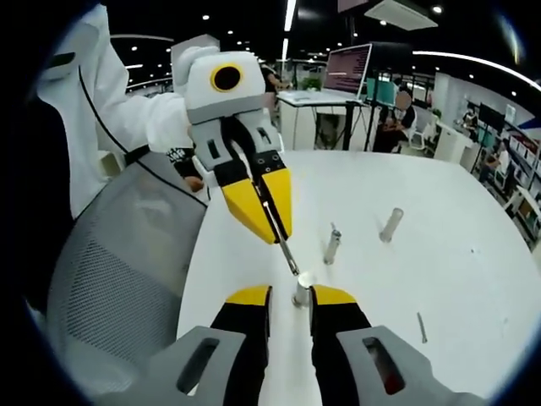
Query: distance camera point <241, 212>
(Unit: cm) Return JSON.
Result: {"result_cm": 11.3}
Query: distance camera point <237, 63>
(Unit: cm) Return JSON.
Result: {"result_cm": 10.7}
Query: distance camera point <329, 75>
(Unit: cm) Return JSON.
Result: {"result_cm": 66.5}
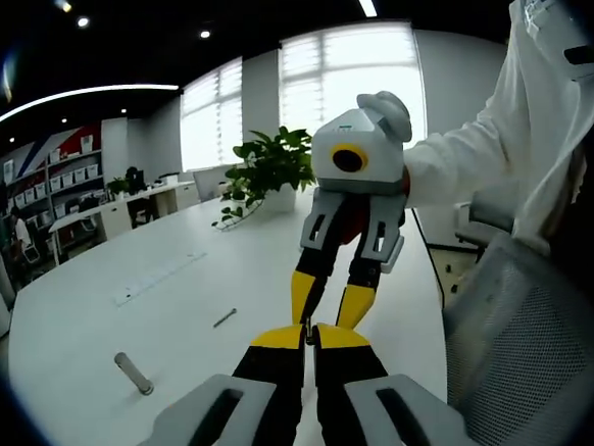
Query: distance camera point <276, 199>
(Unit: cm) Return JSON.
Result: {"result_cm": 84.8}
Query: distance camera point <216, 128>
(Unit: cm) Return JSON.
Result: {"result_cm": 316.0}
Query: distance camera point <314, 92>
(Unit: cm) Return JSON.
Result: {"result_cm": 225.5}
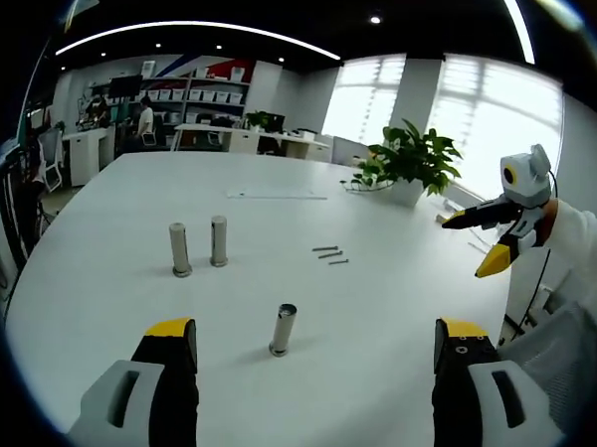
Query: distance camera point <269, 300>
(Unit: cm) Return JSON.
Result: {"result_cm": 23.1}
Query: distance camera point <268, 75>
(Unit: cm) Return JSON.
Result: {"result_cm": 444.4}
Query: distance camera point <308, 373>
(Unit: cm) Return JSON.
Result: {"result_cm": 15.5}
